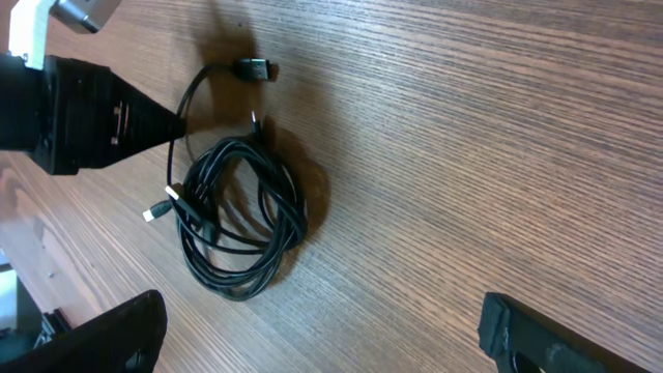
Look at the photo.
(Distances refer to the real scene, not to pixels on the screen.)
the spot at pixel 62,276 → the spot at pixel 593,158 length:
646 mm
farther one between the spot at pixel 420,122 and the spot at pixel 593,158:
the spot at pixel 420,122
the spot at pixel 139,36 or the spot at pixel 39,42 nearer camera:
the spot at pixel 39,42
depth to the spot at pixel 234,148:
236 mm
